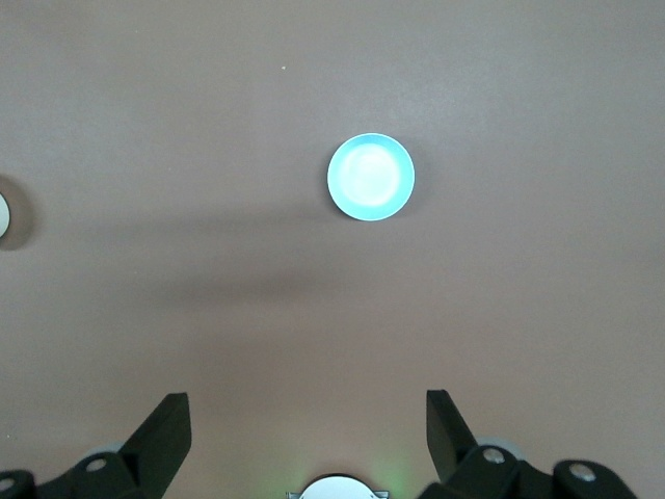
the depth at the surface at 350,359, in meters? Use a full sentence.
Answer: Along the camera's viewing axis, the surface at 350,359 is 0.663 metres out.
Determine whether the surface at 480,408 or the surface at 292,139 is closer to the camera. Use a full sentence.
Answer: Weighing the surface at 480,408 against the surface at 292,139 for camera distance, the nearer is the surface at 292,139.
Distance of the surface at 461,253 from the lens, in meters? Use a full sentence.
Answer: The photo places the surface at 461,253 at a depth of 0.618 metres.
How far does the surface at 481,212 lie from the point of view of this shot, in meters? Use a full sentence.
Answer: The estimated depth of the surface at 481,212 from the camera is 0.603 metres.
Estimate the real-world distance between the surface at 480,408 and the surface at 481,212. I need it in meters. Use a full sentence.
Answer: The distance of the surface at 480,408 from the surface at 481,212 is about 0.333 metres.
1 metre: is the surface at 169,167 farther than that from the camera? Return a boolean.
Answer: False
